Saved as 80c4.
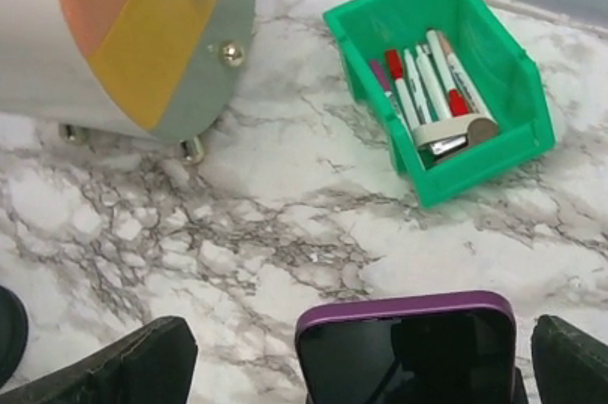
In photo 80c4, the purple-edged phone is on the right.
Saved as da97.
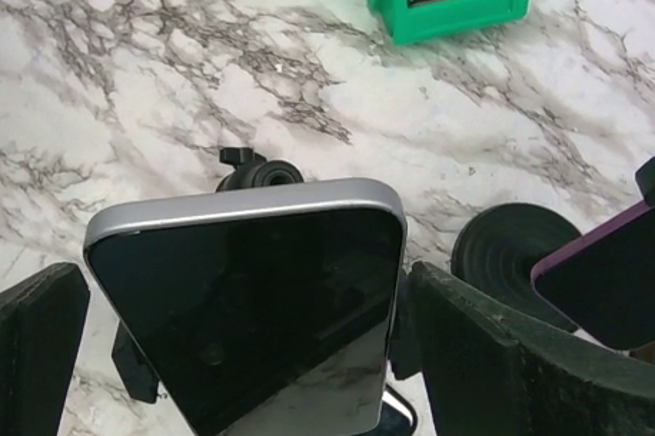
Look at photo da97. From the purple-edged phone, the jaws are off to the left as seen in the photo.
